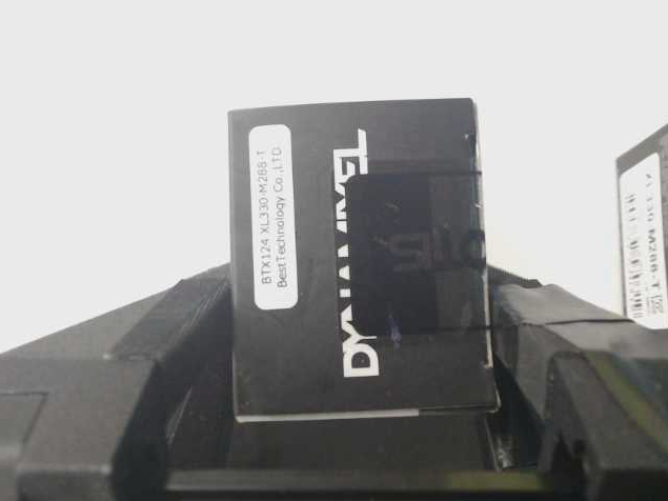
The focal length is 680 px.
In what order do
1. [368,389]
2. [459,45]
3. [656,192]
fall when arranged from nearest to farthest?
[368,389]
[656,192]
[459,45]

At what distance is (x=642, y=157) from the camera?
17.9 centimetres

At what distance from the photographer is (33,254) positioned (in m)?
0.215

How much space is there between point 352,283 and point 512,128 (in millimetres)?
99

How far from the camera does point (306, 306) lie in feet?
0.435

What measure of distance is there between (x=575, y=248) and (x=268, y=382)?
11.0 centimetres

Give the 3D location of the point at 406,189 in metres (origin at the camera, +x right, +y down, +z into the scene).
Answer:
(0.014, -0.012, 0.134)

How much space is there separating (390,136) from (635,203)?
3.27 inches

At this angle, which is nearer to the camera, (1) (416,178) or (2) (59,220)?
(1) (416,178)

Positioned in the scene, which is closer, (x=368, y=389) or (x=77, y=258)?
(x=368, y=389)

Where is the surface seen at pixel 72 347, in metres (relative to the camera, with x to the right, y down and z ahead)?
(-0.036, 0.013, 0.094)

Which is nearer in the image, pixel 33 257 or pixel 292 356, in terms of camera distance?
pixel 292 356

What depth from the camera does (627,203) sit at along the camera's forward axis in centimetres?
18.8

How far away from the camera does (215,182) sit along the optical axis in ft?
0.700

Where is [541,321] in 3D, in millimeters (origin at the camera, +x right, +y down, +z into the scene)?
(33, 11, 107)

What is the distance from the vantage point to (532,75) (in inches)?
8.20

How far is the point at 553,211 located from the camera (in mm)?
201

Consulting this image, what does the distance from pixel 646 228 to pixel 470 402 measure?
0.080 m

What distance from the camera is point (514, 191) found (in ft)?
0.665

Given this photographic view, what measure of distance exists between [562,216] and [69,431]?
0.161m

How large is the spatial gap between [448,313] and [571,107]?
0.347 ft

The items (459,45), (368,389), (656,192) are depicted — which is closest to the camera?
(368,389)

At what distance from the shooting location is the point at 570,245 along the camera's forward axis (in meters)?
0.199
